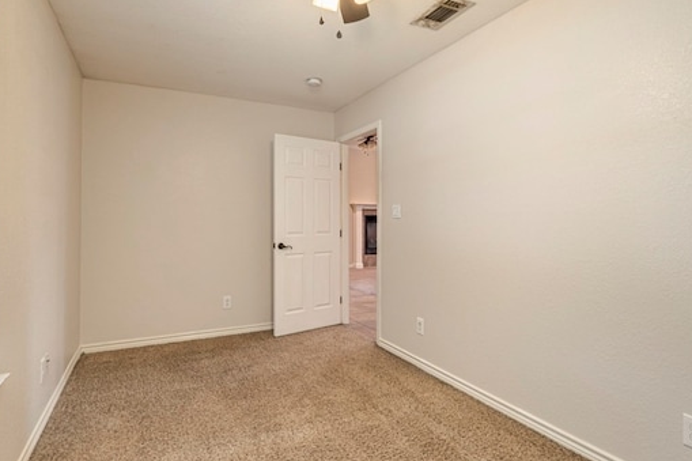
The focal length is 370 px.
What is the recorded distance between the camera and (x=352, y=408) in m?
2.24

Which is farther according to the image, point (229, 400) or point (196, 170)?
point (196, 170)

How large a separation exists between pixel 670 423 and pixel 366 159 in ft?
23.6

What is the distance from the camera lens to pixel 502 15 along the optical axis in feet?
7.35

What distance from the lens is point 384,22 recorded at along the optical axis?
2326 millimetres

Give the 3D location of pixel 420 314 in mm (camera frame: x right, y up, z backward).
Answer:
(582, -662, -2890)

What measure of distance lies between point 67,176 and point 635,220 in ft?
11.2

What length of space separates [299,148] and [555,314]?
271cm

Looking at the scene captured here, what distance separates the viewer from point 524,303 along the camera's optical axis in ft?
6.96

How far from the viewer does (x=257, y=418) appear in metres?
2.11

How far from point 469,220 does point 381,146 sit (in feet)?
3.99

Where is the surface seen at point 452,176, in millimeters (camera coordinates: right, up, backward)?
(745, 384, -2615)

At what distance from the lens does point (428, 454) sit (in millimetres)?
1797

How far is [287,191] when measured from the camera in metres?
3.68

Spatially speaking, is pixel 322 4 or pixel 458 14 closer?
pixel 322 4

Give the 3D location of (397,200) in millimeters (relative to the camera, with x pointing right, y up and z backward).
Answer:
(438, 256, -3164)

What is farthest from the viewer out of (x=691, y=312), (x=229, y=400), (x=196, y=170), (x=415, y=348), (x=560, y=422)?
(x=196, y=170)

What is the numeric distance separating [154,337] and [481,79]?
343 centimetres

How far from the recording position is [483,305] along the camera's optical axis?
2368mm

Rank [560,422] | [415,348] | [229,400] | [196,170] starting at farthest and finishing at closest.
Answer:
[196,170]
[415,348]
[229,400]
[560,422]

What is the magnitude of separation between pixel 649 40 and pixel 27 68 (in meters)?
2.81

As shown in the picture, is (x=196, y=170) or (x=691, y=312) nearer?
(x=691, y=312)

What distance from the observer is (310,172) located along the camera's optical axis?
3828 millimetres
